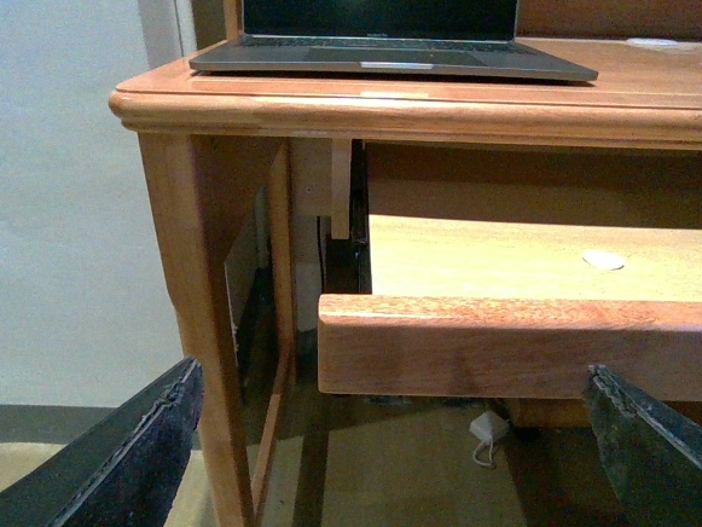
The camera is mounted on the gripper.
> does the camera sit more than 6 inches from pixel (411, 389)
Yes.
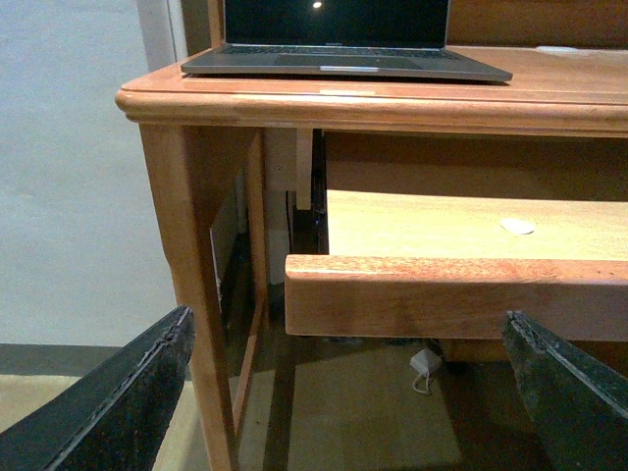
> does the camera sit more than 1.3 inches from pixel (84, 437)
Yes.
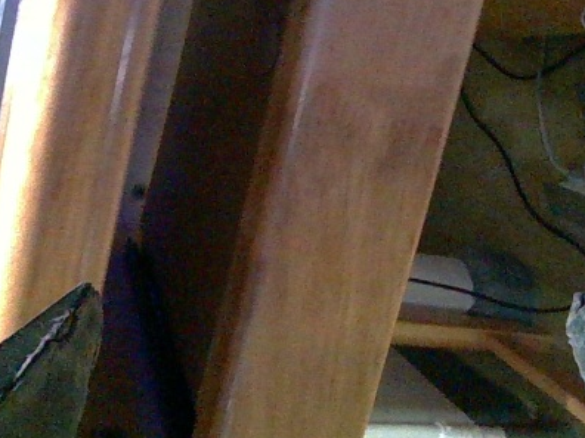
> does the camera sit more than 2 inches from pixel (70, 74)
Yes.
